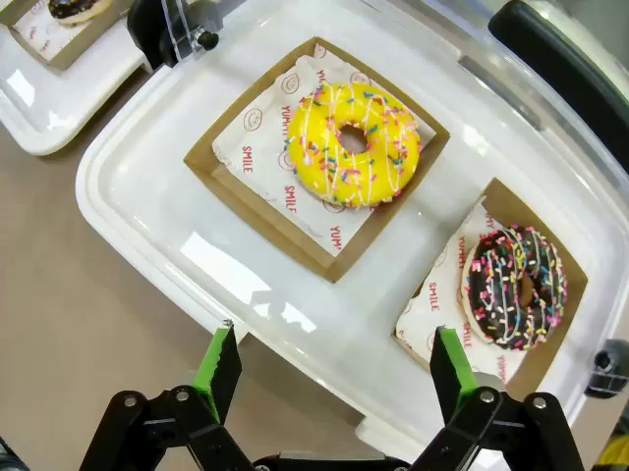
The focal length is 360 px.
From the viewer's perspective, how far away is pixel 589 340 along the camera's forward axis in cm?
26.4

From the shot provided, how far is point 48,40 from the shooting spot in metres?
0.24

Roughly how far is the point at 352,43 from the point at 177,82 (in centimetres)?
15.5

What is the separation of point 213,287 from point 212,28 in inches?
7.84

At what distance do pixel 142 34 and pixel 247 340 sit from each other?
0.25 meters

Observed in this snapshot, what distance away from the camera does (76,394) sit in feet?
0.72

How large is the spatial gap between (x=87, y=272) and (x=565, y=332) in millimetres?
382

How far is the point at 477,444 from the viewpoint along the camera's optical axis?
0.241ft

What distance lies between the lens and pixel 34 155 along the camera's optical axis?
0.24 meters

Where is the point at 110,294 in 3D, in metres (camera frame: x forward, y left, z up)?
(0.235, 0.157, -0.039)

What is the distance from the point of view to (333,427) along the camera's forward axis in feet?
0.78

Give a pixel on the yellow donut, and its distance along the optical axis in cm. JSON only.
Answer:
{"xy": [360, 144], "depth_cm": 24.9}

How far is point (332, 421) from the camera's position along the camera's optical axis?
23.9 centimetres

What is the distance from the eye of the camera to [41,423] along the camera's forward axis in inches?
8.21

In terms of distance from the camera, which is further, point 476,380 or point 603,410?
point 603,410

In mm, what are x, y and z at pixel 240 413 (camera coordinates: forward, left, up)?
(233, 57, -123)

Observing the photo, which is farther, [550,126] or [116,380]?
[550,126]

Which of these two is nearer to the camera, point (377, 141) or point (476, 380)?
point (476, 380)
